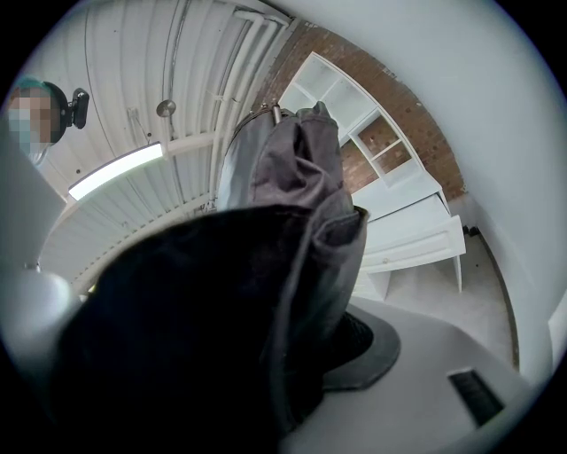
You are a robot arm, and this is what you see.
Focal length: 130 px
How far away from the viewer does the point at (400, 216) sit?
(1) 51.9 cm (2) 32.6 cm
1
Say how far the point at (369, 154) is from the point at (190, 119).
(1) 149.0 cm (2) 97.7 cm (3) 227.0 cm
3
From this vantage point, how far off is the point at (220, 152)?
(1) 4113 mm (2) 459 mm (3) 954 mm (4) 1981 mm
4
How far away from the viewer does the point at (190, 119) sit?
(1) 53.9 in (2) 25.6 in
1
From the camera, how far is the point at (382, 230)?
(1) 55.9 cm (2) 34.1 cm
1
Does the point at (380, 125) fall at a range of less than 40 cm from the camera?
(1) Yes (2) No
2
